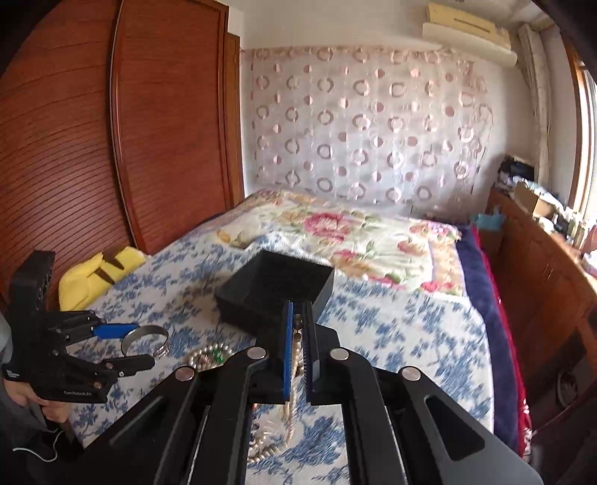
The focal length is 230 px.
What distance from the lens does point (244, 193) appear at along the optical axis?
249.1cm

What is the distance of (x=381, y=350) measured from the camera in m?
0.273

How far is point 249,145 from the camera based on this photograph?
2.193 m

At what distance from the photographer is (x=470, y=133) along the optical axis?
1.329m

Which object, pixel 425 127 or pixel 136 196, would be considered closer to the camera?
pixel 136 196

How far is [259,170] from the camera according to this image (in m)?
2.300

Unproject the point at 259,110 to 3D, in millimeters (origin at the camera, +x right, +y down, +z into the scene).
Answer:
(-370, -1405, 1954)

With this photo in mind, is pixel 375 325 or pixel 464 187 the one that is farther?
pixel 464 187

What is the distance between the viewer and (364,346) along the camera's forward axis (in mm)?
281

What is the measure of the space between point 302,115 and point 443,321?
6.832ft

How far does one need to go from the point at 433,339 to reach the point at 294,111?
2150mm

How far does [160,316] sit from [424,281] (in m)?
0.877

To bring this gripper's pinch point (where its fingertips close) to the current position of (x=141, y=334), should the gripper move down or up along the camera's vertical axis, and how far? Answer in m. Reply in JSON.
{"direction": "down", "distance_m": 0.060}

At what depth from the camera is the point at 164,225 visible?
0.999 m

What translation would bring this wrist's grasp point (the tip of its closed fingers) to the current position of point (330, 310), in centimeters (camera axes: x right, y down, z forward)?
(4.9, 5.3, 21.0)

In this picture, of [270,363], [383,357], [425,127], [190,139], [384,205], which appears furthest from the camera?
[384,205]

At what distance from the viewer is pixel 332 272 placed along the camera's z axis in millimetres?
330

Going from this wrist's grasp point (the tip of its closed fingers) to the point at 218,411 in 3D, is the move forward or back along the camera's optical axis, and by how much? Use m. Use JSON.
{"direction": "back", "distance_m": 0.078}

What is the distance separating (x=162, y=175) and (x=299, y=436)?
1125 mm

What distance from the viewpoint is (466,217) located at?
5.507 ft

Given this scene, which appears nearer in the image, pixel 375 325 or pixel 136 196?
pixel 375 325

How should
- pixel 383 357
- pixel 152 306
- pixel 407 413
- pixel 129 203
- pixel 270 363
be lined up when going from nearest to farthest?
pixel 407 413
pixel 270 363
pixel 383 357
pixel 152 306
pixel 129 203

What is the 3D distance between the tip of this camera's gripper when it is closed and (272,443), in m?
0.168

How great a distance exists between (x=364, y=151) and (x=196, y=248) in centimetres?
180.2

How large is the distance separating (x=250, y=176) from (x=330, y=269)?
226.7 centimetres

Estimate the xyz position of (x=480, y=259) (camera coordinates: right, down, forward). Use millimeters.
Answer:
(935, 39, 897)

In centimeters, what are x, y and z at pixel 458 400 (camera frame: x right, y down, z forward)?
(19.9, 18.4, 18.6)
